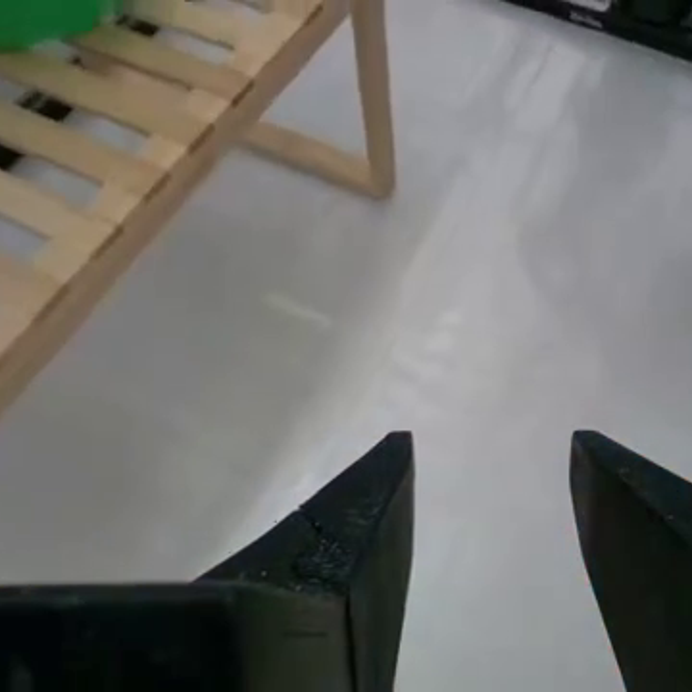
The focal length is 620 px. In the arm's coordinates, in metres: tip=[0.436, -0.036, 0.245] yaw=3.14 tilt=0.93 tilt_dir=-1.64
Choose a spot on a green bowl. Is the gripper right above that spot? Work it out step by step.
Green bowl: at (10, 31)
Spot straight below the gripper: (418, 656)
Error right in the image ≈ -0.173 m
Error up in the image ≈ 0.194 m
Image right, in the arm's axes = (cos(yaw), sin(yaw)) = (cos(3.14), sin(3.14)) = (-1.000, 0.002)
Image up, in the arm's axes = (-sin(yaw), cos(yaw)) = (-0.002, -1.000)
Move = error right × image right + error up × image up = -0.173 × (-1.000, 0.002) + 0.194 × (-0.002, -1.000) = (0.173, -0.194) m
Goal = tip + move = (0.436, -0.036) + (0.173, -0.194) = (0.609, -0.230) m
Length of the move = √(0.173² + (-0.194)²) = 0.260 m
Lined up (within 0.02 m)? 0.260 ≥ 0.02, so no
